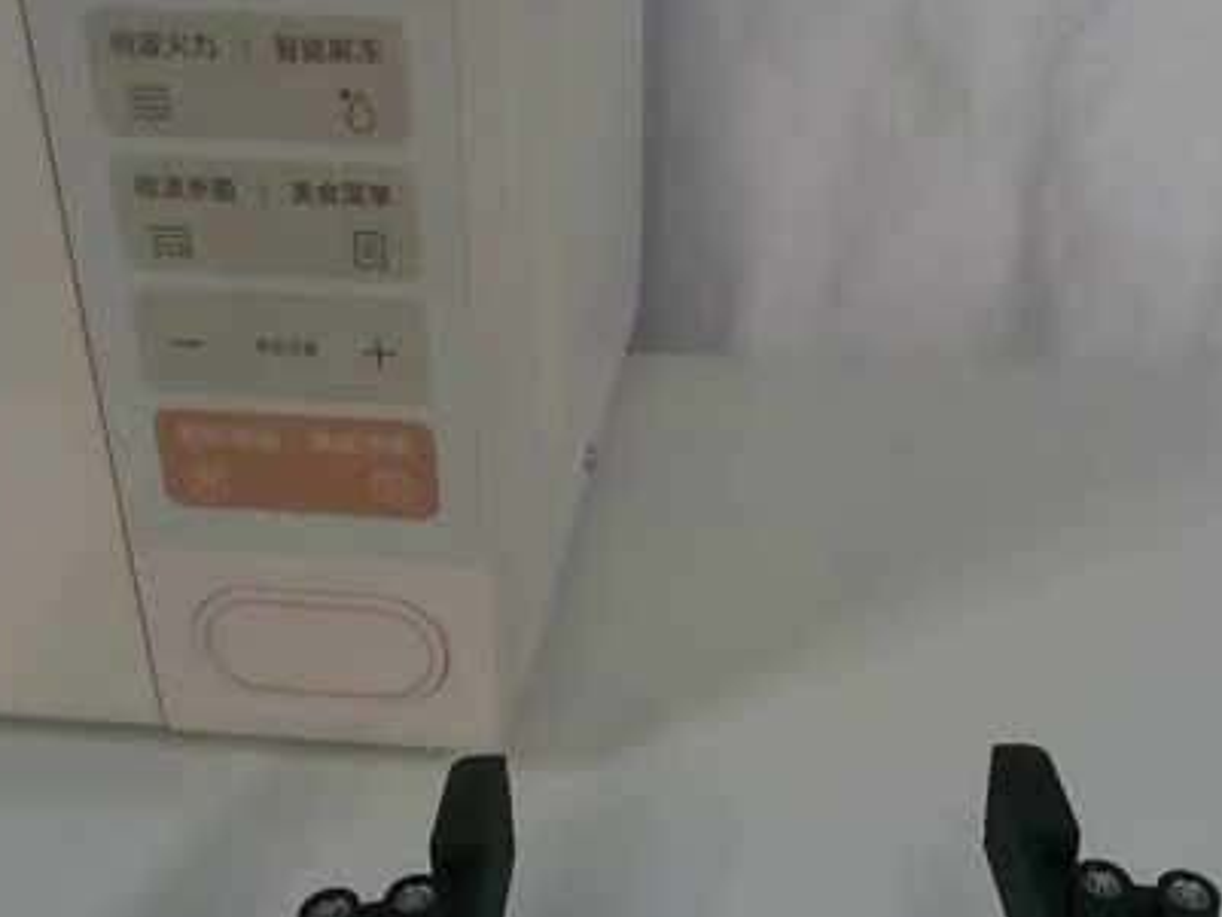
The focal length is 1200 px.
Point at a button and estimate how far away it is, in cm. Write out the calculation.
Pixel: (321, 644)
Endpoints: (198, 636), (447, 653)
Size in the image = √((447 − 198)² + (653 − 636)²) = 250 px
Actual size ≈ 5.7 cm
Depth = focal length × actual size ÷ size in the image = 1200 × 5.7 ÷ 250 = 27.4 cm
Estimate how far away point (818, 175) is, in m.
0.57
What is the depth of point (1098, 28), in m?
0.54
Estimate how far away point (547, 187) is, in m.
0.28
